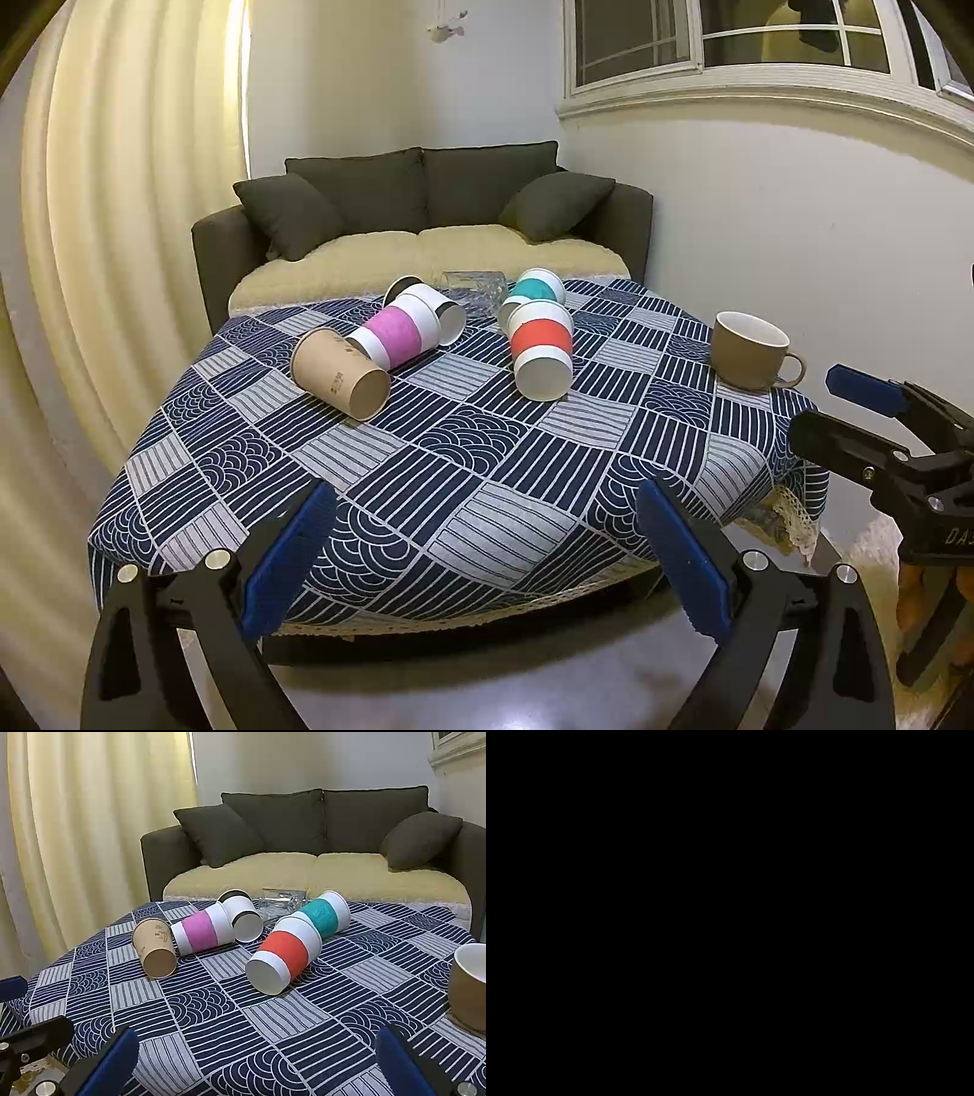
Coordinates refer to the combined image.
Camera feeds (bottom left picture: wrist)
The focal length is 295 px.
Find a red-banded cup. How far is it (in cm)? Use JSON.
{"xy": [285, 955], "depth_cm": 34.5}
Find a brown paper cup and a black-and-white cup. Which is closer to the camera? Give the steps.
Brown paper cup: pixel (155, 946), depth ≈ 40.1 cm
Black-and-white cup: pixel (244, 914), depth ≈ 47.9 cm
Comparison: 40.1 < 47.9
Closer to the camera: brown paper cup
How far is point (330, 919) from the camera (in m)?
0.45
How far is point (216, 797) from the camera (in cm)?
159.8
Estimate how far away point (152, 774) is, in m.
1.31
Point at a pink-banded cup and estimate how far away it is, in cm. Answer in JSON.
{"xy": [203, 930], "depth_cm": 45.7}
